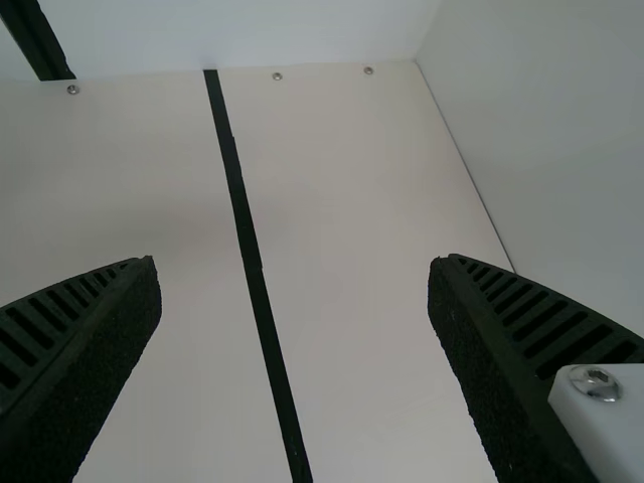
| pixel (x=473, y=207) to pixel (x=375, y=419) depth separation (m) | 0.13 |
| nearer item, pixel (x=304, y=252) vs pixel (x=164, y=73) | pixel (x=304, y=252) |
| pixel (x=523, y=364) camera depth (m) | 0.07 |
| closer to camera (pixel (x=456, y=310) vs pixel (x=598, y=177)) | pixel (x=456, y=310) |
